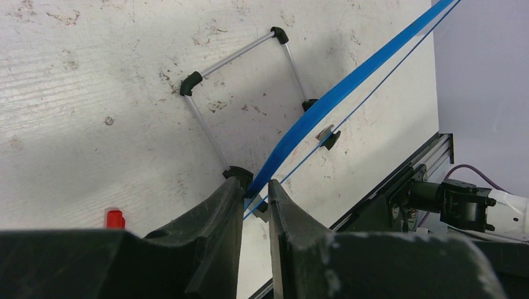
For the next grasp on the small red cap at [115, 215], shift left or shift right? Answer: Left.
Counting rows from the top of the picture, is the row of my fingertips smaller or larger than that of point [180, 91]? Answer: Larger.
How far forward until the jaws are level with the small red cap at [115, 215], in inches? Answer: 0.6 in.
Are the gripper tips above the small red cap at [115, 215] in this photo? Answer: Yes.
